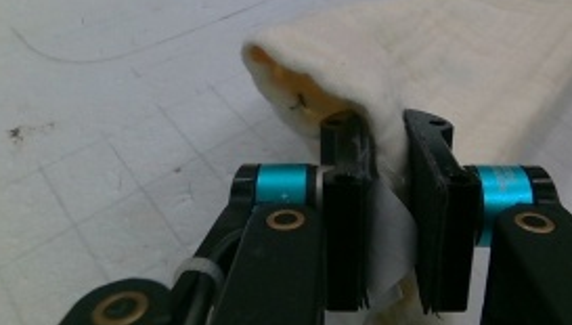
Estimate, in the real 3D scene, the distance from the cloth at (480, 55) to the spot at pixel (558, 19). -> I'd say 5.5 centimeters.
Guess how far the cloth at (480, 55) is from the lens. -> Maybe 18.2 centimeters.
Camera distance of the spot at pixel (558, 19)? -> 19.8 centimeters from the camera.
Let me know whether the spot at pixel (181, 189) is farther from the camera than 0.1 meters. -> yes
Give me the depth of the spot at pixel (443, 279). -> That's 7.8 centimeters.
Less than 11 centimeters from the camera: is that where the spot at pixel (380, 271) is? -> yes
